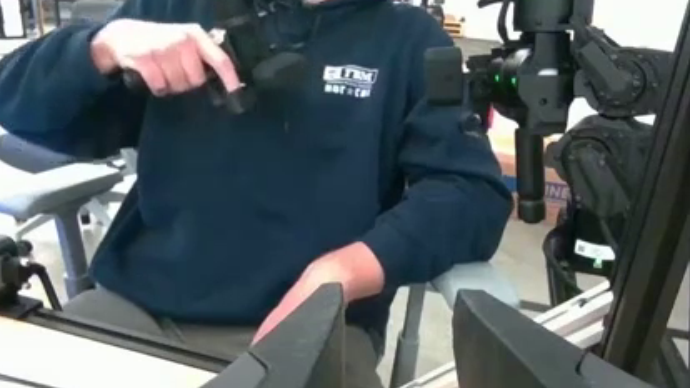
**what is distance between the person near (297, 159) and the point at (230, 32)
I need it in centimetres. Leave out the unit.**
15.0

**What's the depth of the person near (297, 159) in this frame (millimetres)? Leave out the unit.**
557

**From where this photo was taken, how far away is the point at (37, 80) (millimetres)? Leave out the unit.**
519

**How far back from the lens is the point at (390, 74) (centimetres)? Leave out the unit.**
56.5

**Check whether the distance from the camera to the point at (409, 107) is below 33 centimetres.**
No

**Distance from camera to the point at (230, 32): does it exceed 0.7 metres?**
No

